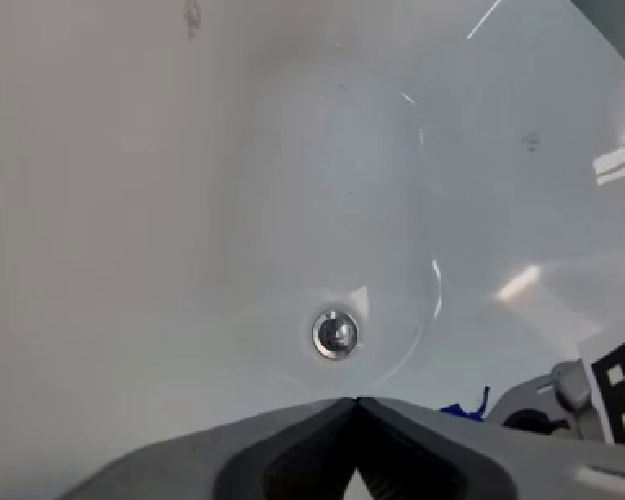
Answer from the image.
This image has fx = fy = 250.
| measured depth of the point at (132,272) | 12 inches. |
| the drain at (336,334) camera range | 13 inches. |
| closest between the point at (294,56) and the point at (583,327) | The point at (583,327). |
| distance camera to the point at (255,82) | 19 inches. |
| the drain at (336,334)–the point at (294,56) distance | 25 inches. |
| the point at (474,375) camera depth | 11 inches. |
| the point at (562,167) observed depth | 10 inches. |
